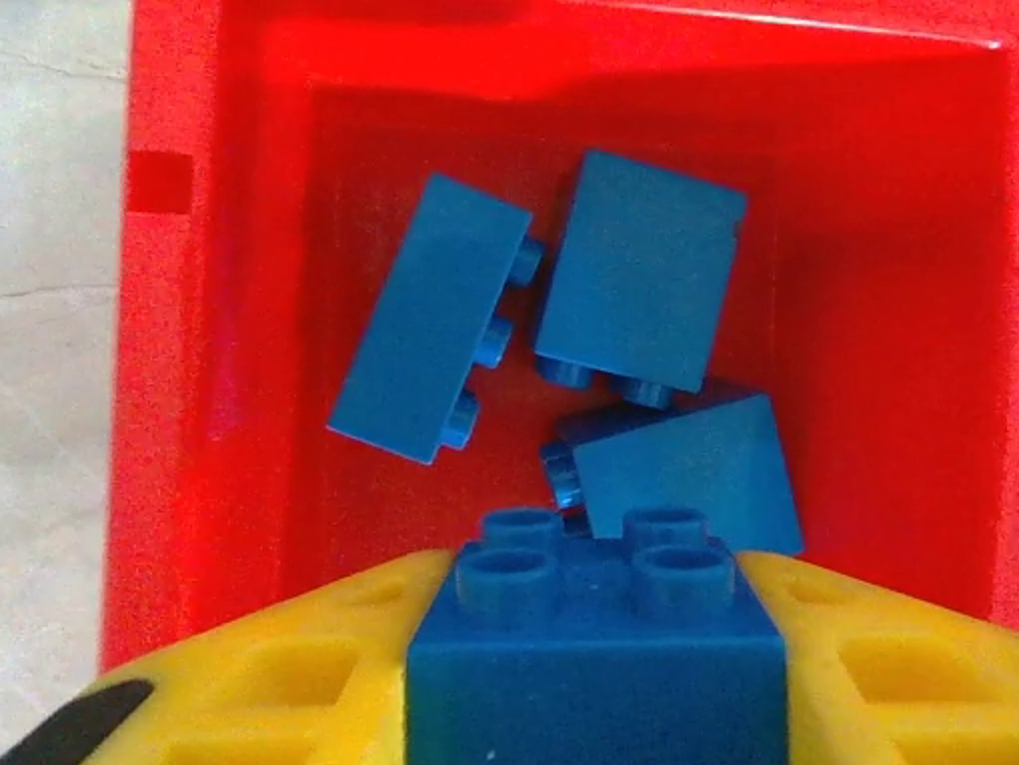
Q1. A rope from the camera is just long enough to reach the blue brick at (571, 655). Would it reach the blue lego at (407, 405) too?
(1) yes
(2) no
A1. 2

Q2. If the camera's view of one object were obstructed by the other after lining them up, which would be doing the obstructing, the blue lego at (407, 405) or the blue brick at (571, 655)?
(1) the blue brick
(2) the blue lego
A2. 1

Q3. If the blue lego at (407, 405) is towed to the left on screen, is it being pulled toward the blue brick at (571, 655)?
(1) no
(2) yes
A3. 1

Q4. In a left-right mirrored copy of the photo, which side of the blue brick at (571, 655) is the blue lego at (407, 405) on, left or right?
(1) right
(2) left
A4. 1

